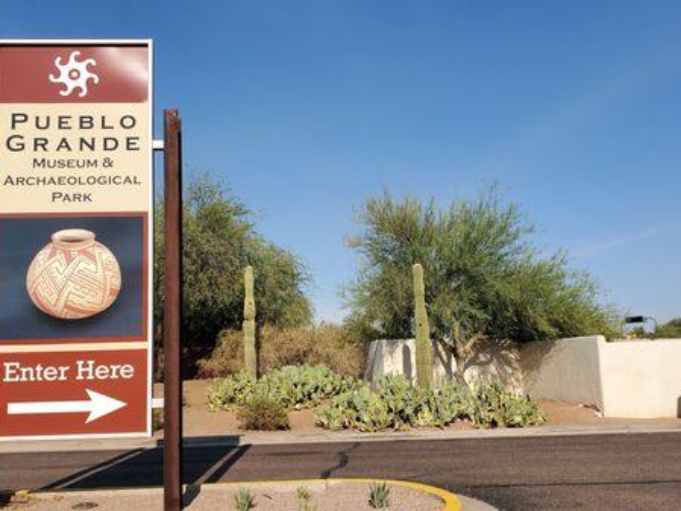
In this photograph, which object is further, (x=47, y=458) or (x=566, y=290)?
(x=566, y=290)

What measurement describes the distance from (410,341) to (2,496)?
61.8ft

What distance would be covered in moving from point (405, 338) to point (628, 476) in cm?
1712

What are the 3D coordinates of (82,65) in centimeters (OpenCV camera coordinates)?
(-272, -200, 733)

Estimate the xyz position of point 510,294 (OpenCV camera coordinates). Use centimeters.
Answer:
(556, 130, 2368)

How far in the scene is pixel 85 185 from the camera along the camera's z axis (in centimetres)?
712

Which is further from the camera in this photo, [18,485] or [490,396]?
[490,396]

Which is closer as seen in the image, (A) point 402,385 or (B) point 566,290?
(A) point 402,385

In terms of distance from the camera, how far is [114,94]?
24.0ft

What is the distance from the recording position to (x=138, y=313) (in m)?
6.97

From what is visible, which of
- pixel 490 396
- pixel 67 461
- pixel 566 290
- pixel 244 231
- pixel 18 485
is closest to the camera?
pixel 18 485

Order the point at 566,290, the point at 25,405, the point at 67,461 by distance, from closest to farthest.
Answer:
the point at 25,405
the point at 67,461
the point at 566,290

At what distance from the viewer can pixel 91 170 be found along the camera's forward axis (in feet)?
23.5

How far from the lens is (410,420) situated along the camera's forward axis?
59.9 ft

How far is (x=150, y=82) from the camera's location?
7.35 meters

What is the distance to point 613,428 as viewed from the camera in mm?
17768

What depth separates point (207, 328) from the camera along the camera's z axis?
33.0 metres

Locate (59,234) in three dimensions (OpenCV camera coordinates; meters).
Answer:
(-2.83, -0.21, 7.00)

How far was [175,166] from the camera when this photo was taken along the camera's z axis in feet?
24.1

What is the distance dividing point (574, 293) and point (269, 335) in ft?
37.1

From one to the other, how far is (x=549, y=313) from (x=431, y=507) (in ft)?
58.7

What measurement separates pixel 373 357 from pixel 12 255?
2044 centimetres

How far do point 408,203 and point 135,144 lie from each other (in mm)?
19561
